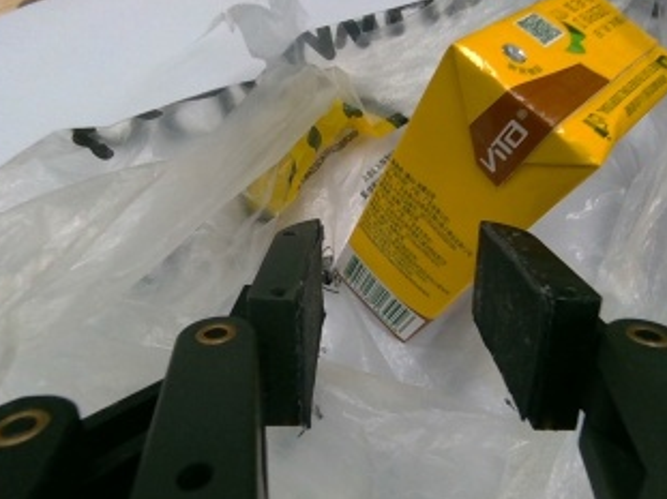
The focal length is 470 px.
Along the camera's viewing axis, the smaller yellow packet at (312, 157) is 18.9 centimetres out.
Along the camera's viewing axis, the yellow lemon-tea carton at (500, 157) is 10.3 centimetres out.
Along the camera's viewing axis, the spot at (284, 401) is 7.8 centimetres out.
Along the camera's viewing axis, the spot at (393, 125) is 22.1 centimetres out.
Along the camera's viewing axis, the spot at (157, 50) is 22.8 centimetres out.
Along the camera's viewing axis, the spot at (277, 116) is 16.5 centimetres out.
